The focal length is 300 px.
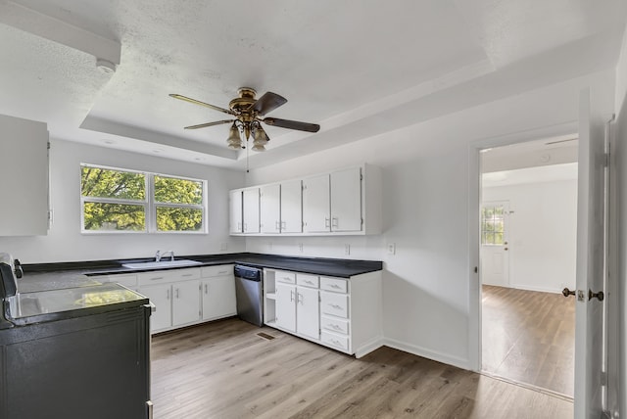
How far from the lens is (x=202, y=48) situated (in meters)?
2.04

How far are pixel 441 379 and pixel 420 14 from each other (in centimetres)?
275

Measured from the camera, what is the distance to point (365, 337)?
3.15m

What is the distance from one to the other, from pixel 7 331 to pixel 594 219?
290 centimetres

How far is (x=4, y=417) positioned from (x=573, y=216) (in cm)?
792

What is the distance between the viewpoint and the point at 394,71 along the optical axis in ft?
7.84

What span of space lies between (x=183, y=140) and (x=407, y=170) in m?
2.91

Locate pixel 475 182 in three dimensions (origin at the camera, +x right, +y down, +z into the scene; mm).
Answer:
(1469, -244, 2721)

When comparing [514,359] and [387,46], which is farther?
[514,359]

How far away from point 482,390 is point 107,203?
15.1 ft

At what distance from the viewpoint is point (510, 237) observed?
6766 mm

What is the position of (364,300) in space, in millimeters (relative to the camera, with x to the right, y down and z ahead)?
(543, 956, 3170)

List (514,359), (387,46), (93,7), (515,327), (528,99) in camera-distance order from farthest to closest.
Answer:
(515,327), (514,359), (528,99), (387,46), (93,7)

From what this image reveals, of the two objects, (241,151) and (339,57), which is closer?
(339,57)

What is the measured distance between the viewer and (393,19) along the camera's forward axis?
178cm

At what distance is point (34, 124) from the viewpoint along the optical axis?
236 cm

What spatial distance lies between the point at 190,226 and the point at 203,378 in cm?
268

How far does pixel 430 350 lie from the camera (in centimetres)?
297

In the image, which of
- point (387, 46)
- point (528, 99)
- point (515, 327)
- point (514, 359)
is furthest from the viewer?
point (515, 327)

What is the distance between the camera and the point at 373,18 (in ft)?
5.81

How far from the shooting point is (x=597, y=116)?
1.74 meters

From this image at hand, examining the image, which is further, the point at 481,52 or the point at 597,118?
the point at 481,52

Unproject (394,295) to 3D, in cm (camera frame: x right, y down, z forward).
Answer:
(89, 94, 329)
